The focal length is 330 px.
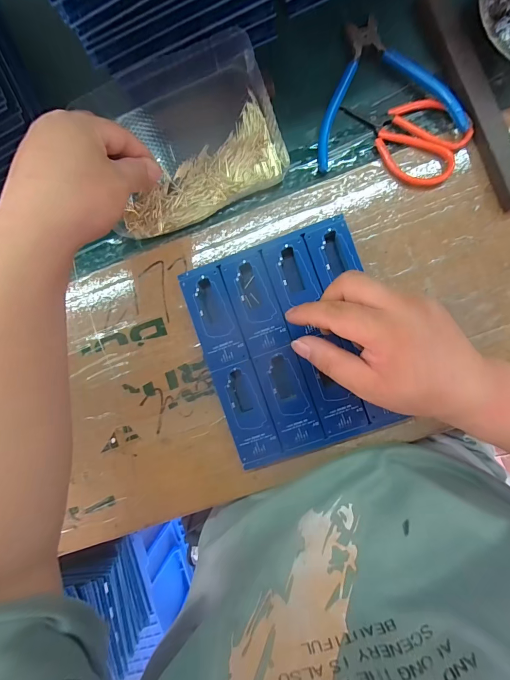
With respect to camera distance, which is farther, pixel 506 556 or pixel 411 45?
pixel 411 45

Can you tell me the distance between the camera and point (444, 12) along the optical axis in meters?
0.30

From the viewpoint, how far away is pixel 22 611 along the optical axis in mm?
187

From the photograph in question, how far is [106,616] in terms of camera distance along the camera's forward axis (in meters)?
0.52

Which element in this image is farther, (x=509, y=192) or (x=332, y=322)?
(x=509, y=192)

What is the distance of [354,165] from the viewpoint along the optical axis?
320 mm

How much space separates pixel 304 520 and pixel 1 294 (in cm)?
26.3

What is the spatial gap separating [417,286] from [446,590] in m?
0.23

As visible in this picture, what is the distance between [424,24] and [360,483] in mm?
417

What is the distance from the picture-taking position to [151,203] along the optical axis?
32.9 cm

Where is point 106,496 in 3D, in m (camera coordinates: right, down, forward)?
(-0.152, 0.159, 0.342)

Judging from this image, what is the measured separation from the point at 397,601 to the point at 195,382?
23.1 cm

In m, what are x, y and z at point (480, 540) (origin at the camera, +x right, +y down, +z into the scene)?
(0.162, 0.145, 0.241)

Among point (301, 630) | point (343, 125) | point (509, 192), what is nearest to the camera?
point (301, 630)

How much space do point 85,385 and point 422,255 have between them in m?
0.35

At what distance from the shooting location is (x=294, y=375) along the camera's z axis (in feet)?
1.01

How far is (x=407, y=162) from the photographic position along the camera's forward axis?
12.33 inches

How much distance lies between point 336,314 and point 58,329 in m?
0.19

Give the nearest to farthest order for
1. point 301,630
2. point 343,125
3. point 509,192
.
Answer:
point 301,630 → point 509,192 → point 343,125

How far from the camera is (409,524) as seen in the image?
25.8cm

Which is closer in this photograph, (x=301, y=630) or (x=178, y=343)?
(x=301, y=630)

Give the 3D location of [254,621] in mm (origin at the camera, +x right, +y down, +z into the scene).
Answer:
(0, 182, 216)

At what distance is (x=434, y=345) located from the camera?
210 millimetres
